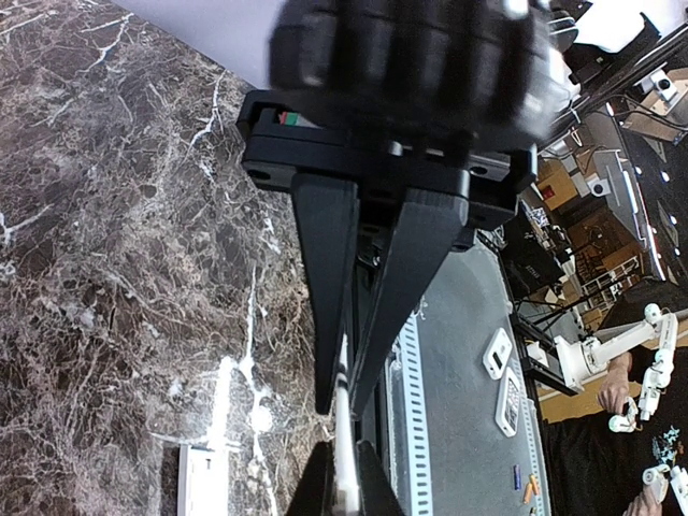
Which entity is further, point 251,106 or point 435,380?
point 435,380

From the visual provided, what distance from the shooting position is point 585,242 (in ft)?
13.610

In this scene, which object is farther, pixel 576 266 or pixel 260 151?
pixel 576 266

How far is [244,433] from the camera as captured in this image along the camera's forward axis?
257 mm

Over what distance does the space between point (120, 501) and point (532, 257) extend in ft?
11.414

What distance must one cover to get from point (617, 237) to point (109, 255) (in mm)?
5332

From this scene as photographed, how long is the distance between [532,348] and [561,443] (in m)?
0.319

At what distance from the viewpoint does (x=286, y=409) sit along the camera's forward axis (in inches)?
11.59

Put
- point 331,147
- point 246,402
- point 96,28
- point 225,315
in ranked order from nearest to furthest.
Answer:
point 331,147 < point 246,402 < point 225,315 < point 96,28

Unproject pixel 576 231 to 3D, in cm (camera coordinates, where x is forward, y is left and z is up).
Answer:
(418.2, -321.7, 37.1)

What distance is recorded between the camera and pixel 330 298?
10.9 centimetres

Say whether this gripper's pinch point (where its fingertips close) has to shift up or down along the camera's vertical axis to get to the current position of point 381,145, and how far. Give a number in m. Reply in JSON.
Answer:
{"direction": "up", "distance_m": 0.088}

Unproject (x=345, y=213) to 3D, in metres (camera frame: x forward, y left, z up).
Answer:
(0.105, -0.003, 0.013)

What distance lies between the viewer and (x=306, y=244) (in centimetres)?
10.8

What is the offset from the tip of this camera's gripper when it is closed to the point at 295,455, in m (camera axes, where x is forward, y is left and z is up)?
(0.183, 0.035, -0.108)

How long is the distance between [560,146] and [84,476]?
33.71 inches

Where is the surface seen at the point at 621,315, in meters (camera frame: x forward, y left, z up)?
(1.910, -1.896, -0.369)

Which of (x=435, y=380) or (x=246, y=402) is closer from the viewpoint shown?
(x=246, y=402)

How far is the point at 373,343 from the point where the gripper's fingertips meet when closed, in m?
0.036

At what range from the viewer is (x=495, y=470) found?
0.451 metres

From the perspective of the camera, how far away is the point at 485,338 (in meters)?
0.623

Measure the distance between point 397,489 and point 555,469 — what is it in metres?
0.705

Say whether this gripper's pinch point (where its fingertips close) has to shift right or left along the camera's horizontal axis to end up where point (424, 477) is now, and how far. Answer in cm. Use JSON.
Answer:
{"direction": "right", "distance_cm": 9.6}

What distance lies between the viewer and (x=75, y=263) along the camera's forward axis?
225 millimetres

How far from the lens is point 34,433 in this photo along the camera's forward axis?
154 millimetres

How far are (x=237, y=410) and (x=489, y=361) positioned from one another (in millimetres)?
439

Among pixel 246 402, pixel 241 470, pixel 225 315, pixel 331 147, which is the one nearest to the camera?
pixel 331 147
